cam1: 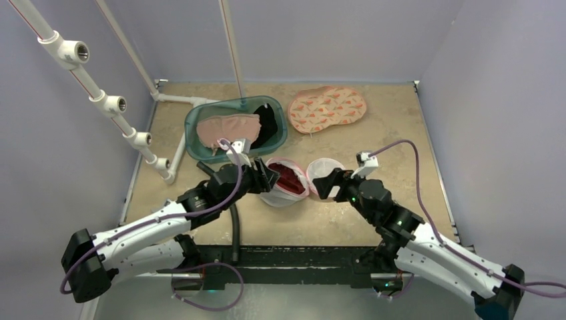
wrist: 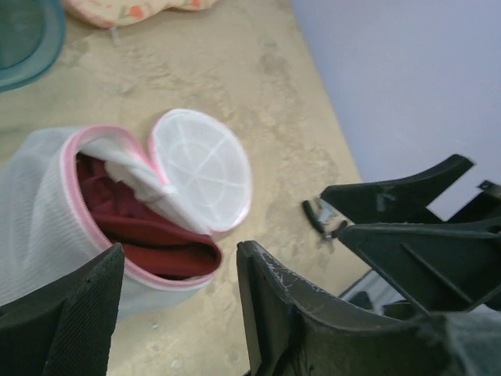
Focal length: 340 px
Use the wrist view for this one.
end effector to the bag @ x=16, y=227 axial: 1.5 inches
